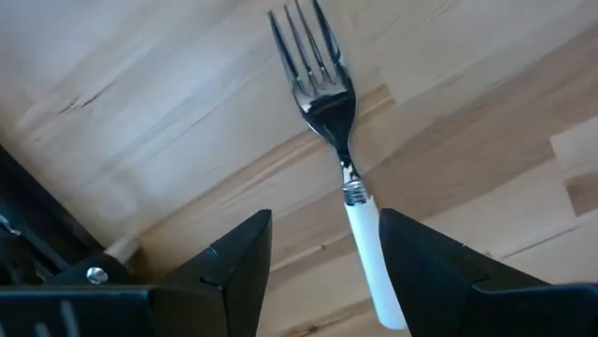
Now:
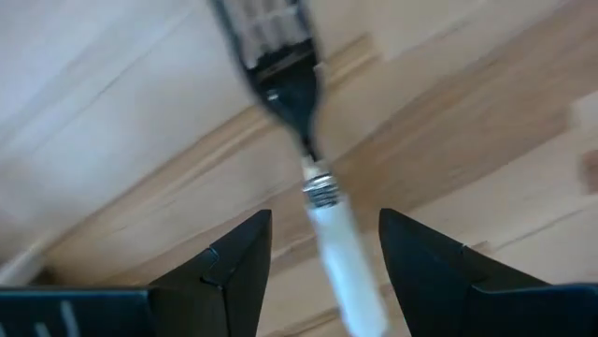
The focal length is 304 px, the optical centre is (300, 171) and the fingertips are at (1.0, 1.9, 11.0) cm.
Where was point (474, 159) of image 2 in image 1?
[474, 179]
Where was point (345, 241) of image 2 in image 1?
[368, 239]
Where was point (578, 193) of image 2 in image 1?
[571, 213]
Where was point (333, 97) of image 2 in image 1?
[361, 127]
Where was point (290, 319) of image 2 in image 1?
[320, 311]
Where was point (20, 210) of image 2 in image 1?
[127, 205]
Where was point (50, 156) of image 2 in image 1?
[150, 170]
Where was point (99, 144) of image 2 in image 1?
[188, 159]
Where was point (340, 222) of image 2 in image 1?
[367, 219]
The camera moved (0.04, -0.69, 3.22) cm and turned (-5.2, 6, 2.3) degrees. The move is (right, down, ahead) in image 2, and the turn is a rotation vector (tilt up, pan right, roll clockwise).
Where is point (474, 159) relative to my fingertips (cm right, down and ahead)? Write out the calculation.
Same point in image 1: (474, 179)
Lens distortion: small
Without the rotation = (474, 179) rotated by (5.2, -6, -2.3) degrees = (434, 146)
Parallax in x = 434 - 474 = -40 px
Pixels from centre = 434 - 300 = 134 px
Depth = (focal length * move right - pixels from centre * move ahead) / parallax = (304 * 0.04 - 134 * 3.22) / (-40) = (12.16 - 431.48) / (-40) = -419.32 / (-40) = 10.5 cm
Right of the camera = (x - centre x) * depth / focal length = (474 - 300) * 10.5 / 304 = 6.0 cm
Down from the camera = (y - centre y) * depth / focal length = (159 - 171) * 10.5 / 304 = -0.4 cm
From the fingertips = (right, down, depth) - fingertips = (6.0, -0.4, 10.5) - (1.0, 1.9, 11.0) = (5.0, -2.3, -0.5) cm
Between the fingers? no
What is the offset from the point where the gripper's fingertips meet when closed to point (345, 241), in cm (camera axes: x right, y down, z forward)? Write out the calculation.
Same point in image 1: (368, 239)
Lens distortion: small
Without the rotation = (368, 239) rotated by (5.2, -6, -2.3) degrees = (336, 208)
Parallax in y = 208 - 241 = -33 px
Pixels from centre = 208 - 171 = 37 px
Depth = (focal length * move down - pixels from centre * move ahead) / parallax = (304 * (-0.69) - 37 * 3.22) / (-33) = (-209.76 - 119.14) / (-33) = -328.9 / (-33) = 10.0 cm
Right of the camera = (x - centre x) * depth / focal length = (345 - 300) * 10.0 / 304 = 1.5 cm
Down from the camera = (y - centre y) * depth / focal length = (241 - 171) * 10.0 / 304 = 2.3 cm
From the fingertips = (right, down, depth) - fingertips = (1.5, 2.3, 10.0) - (1.0, 1.9, 11.0) = (0.5, 0.4, -1.0) cm
Between the fingers? yes
